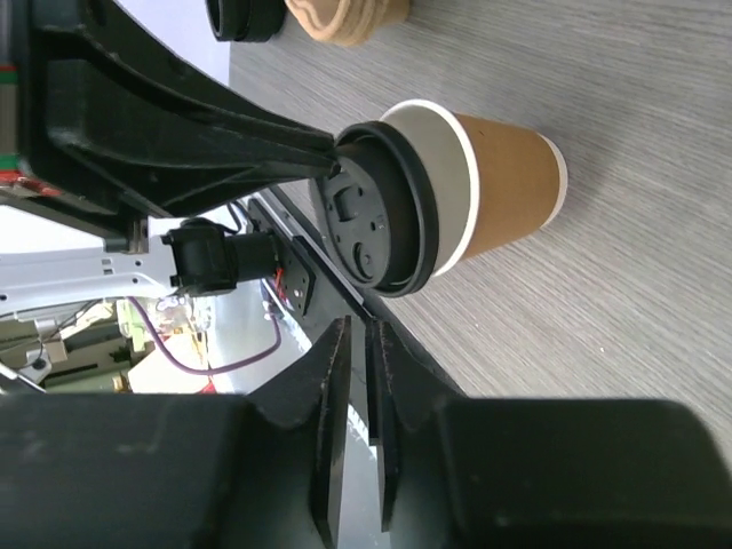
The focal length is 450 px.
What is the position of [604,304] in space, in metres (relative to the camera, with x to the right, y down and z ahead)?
(0.130, 0.017, 0.245)

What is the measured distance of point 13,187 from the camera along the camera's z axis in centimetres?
12.1

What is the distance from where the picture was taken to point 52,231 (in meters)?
0.701

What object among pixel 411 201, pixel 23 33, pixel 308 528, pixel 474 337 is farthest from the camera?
pixel 474 337

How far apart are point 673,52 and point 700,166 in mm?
53

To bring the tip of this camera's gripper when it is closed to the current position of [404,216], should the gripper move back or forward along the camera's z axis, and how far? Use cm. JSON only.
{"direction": "forward", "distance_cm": 4.3}

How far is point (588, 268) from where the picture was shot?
0.249 meters

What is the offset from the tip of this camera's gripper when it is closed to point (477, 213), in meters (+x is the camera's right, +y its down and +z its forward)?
(0.051, -0.044, 0.046)

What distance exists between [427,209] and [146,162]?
10.7 centimetres

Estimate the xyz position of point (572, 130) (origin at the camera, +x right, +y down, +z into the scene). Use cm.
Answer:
(11.2, -7.9, 24.4)

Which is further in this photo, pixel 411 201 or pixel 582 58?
pixel 582 58

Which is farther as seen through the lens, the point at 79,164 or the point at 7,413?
the point at 79,164

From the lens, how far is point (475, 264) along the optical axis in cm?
32.0

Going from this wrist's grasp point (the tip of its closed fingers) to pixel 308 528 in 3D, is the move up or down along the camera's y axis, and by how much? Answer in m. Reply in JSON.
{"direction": "down", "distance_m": 0.024}

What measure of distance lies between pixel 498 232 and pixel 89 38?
0.177 m

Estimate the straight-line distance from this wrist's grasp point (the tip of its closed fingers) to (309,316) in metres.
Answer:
0.416

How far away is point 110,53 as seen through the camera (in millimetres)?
131

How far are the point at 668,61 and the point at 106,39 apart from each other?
0.744 ft

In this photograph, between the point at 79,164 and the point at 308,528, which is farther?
the point at 79,164

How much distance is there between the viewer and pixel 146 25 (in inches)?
24.94

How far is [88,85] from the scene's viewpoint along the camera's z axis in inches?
4.83

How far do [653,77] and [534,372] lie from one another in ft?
0.588

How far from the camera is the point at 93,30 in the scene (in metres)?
0.125

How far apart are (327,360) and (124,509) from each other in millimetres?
73

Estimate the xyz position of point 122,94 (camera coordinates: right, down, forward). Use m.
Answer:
(-0.075, -0.055, 0.135)

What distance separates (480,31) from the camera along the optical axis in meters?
0.282

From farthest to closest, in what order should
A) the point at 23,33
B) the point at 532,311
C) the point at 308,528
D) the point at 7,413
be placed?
the point at 532,311, the point at 23,33, the point at 308,528, the point at 7,413
